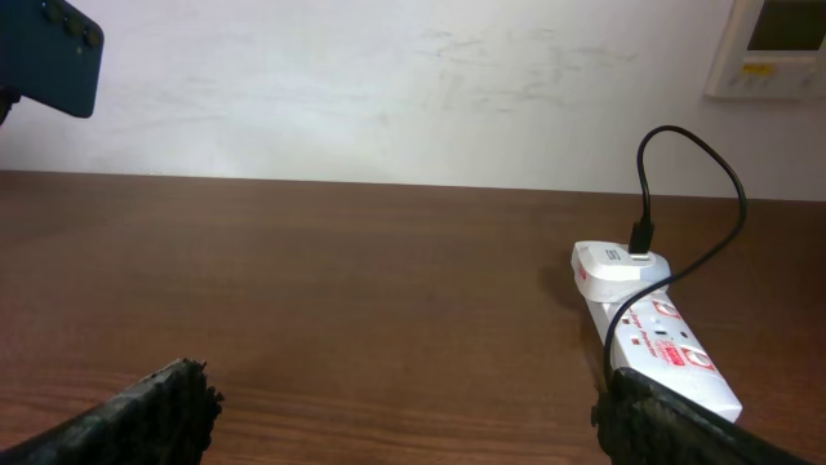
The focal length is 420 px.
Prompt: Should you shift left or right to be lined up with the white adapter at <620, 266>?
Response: right

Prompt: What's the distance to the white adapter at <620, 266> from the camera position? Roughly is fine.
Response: ~34 centimeters

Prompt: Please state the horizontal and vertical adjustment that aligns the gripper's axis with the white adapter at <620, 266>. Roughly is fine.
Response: right: 17 centimeters and down: 10 centimeters

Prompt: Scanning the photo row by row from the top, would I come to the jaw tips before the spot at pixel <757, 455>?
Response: yes

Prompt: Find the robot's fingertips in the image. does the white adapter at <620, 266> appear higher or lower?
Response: higher

